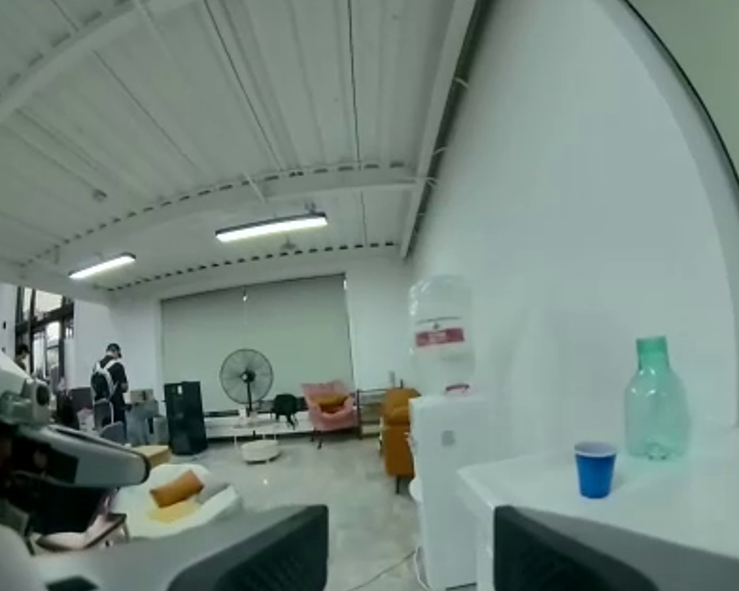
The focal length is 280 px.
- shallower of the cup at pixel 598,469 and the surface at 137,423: the cup at pixel 598,469
